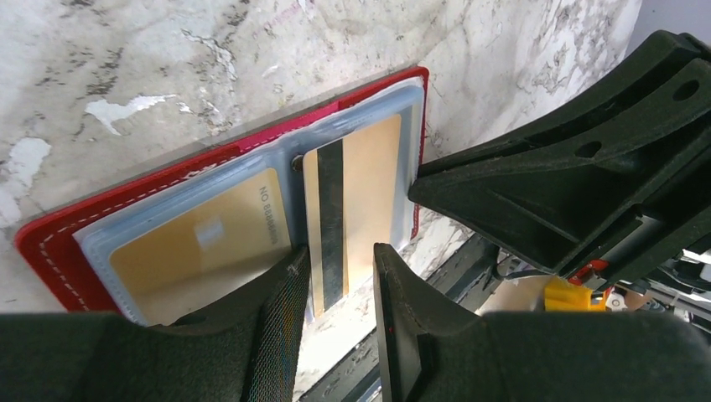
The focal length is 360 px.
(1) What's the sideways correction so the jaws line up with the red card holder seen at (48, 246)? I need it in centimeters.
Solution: 6.8 cm to the left.
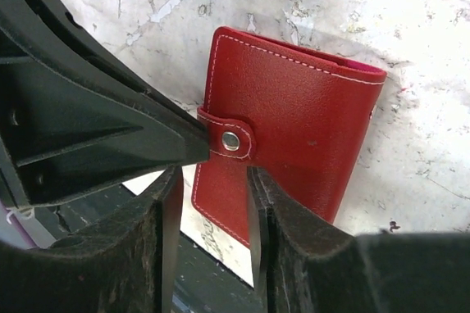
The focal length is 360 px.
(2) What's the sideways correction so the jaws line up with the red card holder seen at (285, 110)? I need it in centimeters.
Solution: 3.0 cm to the right.
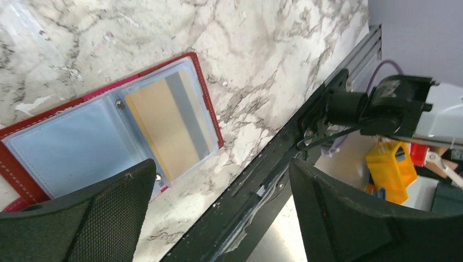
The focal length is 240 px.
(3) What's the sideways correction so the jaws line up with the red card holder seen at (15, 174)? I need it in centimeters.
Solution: 12.2 cm to the left.
